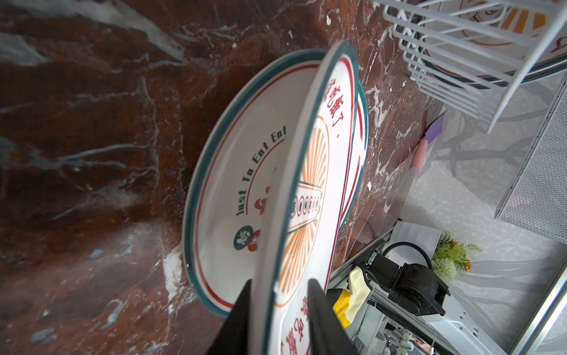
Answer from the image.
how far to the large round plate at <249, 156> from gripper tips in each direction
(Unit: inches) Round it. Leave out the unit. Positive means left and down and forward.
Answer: +1, -2, +2
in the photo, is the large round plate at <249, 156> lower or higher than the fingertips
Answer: higher
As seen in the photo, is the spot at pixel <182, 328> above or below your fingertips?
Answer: below
